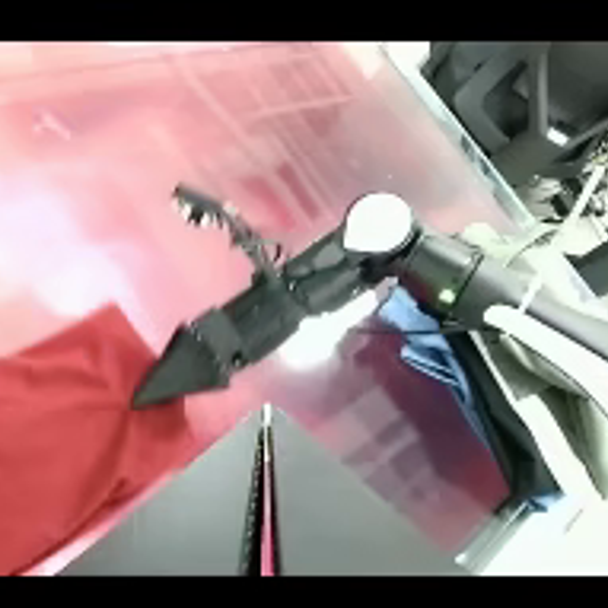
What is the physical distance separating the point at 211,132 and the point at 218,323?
0.37 metres

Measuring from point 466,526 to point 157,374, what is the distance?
38.3 cm

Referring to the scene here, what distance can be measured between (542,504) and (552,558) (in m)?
0.06

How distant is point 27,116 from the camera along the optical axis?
2.476ft

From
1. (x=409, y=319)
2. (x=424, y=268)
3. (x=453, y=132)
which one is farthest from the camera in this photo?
(x=453, y=132)

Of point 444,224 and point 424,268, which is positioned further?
point 444,224

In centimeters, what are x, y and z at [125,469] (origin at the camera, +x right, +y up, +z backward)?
(-14.3, -13.3, -60.5)

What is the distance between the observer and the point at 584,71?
2.01m

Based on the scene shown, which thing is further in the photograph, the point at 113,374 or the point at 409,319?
the point at 409,319

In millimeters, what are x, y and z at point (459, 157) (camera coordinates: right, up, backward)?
(241, 227, -1206)

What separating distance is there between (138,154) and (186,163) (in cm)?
5.7

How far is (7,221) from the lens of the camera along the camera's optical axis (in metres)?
0.68

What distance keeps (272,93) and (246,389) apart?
0.46 meters

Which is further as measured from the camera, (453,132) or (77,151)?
(453,132)

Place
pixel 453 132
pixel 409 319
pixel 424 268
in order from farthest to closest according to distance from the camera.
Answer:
1. pixel 453 132
2. pixel 409 319
3. pixel 424 268

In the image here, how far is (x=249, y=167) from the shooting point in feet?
2.97

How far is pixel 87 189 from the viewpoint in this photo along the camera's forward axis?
29.49 inches

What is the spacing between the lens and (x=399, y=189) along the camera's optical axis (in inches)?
41.83

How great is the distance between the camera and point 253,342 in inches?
24.11

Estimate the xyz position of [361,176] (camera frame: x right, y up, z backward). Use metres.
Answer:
(0.076, 0.169, -1.027)

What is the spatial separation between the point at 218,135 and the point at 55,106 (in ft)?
0.65

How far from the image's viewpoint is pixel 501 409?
2.889 feet

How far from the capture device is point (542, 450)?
2.837 feet
